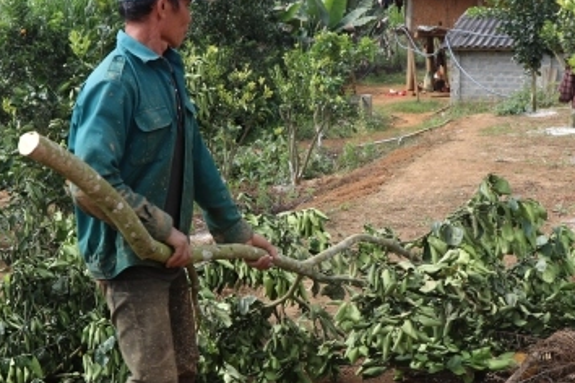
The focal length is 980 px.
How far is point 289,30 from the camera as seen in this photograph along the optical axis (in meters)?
14.5

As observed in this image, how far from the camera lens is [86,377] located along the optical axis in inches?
167

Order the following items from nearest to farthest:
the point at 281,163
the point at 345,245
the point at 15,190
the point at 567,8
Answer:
the point at 345,245
the point at 15,190
the point at 567,8
the point at 281,163

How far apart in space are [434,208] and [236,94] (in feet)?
8.92

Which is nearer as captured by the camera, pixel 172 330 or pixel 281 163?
pixel 172 330

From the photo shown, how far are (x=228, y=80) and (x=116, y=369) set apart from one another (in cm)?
804

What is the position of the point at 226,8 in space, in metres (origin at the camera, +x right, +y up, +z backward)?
(-0.81, 2.40, -13.21)

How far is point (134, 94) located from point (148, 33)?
24cm

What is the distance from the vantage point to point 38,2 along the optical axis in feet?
32.4

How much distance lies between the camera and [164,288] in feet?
11.1

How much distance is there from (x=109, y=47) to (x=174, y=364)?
5.92 m

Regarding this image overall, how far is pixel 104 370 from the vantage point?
163 inches

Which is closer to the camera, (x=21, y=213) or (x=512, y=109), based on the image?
(x=21, y=213)

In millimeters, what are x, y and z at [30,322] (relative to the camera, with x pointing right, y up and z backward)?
(-1212, -615, -4565)

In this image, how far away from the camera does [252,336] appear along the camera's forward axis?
4.62 meters

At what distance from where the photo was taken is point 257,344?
4656mm

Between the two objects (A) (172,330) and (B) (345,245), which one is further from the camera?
(B) (345,245)

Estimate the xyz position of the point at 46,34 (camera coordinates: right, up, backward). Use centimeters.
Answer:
(-212, 137, -876)

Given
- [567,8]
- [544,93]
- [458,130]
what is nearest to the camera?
[567,8]

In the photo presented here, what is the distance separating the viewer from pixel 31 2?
951 centimetres

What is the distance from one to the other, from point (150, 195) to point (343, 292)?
1.84 metres

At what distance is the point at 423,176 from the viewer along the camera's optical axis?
12.8 metres

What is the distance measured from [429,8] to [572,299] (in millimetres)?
25577
